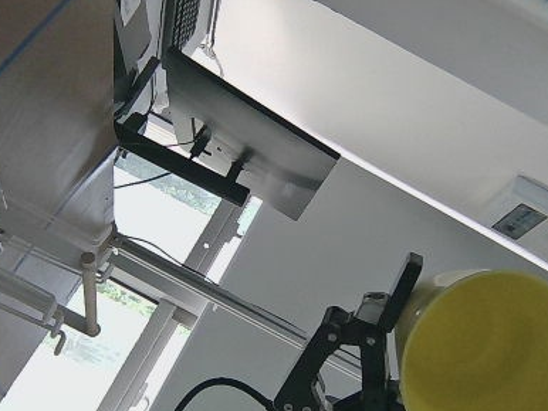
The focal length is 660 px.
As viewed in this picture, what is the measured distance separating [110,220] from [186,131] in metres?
0.240

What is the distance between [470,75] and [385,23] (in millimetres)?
350

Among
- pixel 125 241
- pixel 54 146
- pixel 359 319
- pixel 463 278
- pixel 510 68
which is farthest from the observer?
pixel 510 68

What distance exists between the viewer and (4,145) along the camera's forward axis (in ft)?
2.464

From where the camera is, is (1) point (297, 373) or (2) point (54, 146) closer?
(1) point (297, 373)

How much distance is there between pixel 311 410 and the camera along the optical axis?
383 millimetres

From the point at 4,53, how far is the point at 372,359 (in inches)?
19.26

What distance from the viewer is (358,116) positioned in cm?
278.1

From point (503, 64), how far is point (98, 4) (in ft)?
6.177

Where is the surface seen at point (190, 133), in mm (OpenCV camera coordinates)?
(-164, -141, 1311)

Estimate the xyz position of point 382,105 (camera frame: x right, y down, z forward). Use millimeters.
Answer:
(431, -396, 2642)

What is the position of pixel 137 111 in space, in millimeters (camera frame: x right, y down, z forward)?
(-309, -212, 1503)

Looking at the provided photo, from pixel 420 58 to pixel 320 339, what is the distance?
2.095 m

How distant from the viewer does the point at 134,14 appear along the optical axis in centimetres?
103.1

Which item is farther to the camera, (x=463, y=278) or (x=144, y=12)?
(x=144, y=12)

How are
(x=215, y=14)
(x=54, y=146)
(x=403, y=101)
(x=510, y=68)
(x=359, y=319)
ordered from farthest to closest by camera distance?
(x=403, y=101), (x=510, y=68), (x=215, y=14), (x=54, y=146), (x=359, y=319)

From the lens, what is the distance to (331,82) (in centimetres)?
268.2

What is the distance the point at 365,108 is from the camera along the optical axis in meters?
2.715

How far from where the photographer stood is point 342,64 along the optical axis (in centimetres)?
255.8

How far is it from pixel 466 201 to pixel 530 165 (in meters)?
0.445

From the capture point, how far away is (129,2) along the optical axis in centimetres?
99.1

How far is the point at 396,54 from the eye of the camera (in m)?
2.374

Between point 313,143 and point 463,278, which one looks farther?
point 313,143
